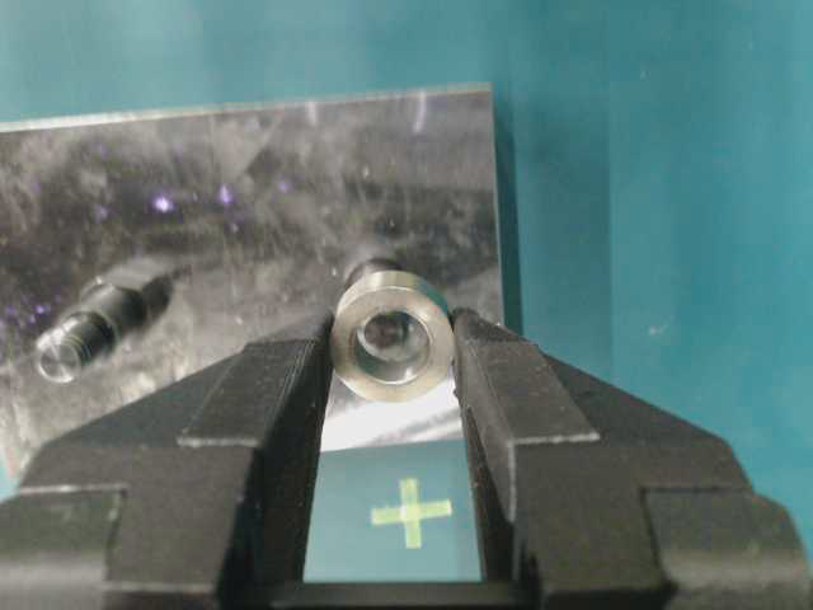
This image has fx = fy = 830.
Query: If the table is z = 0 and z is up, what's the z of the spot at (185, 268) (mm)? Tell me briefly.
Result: The spot at (185, 268) is 25mm above the table.
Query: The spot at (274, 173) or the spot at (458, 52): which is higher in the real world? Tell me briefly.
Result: Of the spot at (274, 173) and the spot at (458, 52), the spot at (274, 173) is higher.
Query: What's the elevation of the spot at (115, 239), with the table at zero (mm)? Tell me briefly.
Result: The spot at (115, 239) is 25mm above the table.
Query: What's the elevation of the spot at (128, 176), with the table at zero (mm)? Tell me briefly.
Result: Relative to the table, the height of the spot at (128, 176) is 25mm.
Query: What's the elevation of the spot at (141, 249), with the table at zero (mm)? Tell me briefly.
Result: Measured up from the table, the spot at (141, 249) is at 25mm.
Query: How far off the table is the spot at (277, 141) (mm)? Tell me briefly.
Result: The spot at (277, 141) is 25mm above the table.
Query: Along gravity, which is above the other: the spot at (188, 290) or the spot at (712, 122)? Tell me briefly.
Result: The one that's higher is the spot at (188, 290).
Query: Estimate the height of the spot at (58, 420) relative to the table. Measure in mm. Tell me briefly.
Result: The spot at (58, 420) is 25mm above the table.
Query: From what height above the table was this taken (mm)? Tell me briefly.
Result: The camera is 250mm above the table.
